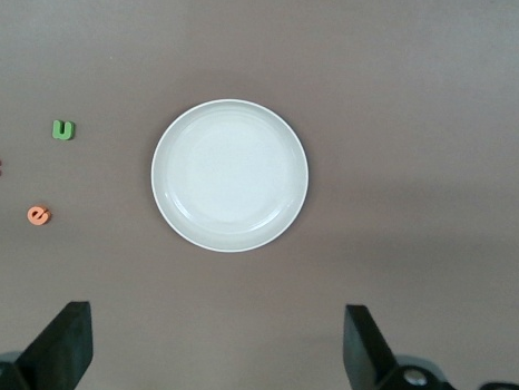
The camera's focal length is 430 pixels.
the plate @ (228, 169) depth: 0.564 metres
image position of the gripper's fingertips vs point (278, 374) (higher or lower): higher
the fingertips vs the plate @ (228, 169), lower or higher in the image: lower
